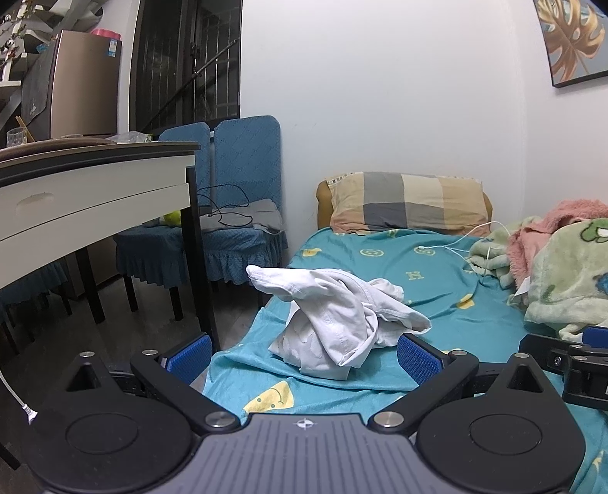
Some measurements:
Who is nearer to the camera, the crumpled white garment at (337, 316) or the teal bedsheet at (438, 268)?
I'd say the crumpled white garment.

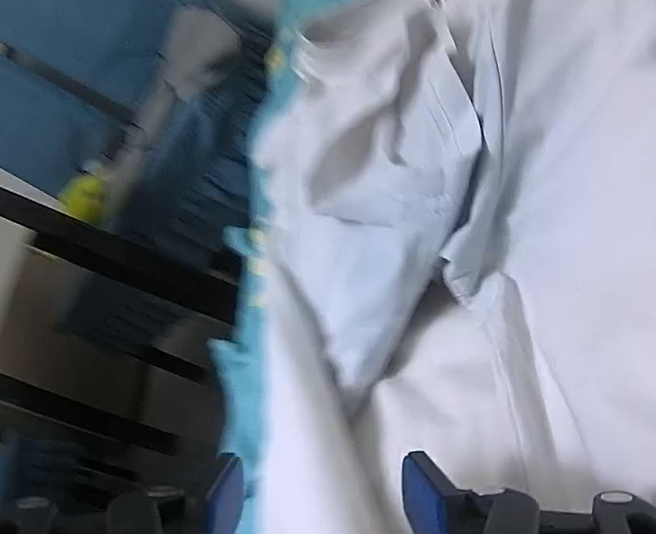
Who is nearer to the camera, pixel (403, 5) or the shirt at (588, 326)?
I'd say the shirt at (588, 326).

